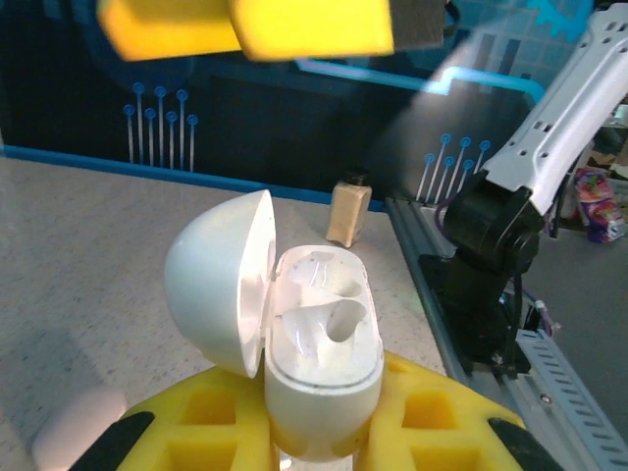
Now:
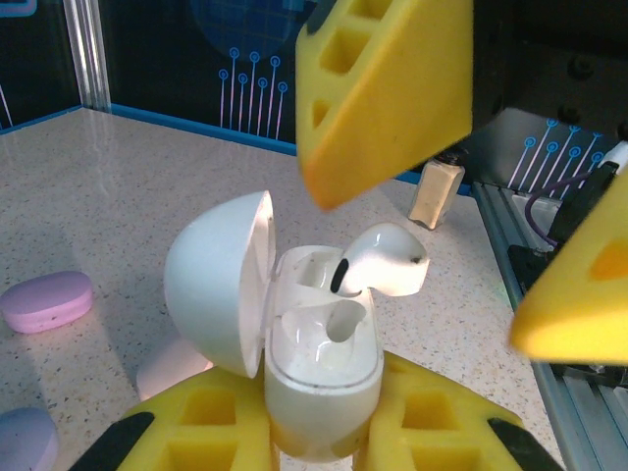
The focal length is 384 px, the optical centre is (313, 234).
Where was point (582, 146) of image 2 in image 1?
[473, 159]
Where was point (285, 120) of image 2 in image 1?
[198, 151]
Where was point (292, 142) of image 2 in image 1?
[208, 172]
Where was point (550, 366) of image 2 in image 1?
[460, 363]
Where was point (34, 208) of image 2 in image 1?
out of view
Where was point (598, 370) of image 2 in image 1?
[499, 361]
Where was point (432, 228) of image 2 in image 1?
[348, 246]
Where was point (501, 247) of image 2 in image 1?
[413, 257]
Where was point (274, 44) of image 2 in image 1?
[179, 78]
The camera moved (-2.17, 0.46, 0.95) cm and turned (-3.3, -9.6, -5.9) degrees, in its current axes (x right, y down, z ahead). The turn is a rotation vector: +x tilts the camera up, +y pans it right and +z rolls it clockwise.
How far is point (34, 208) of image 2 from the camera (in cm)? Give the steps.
Match in image 1: out of view, so can't triangulate
Estimated depth ≈ 41.2 cm
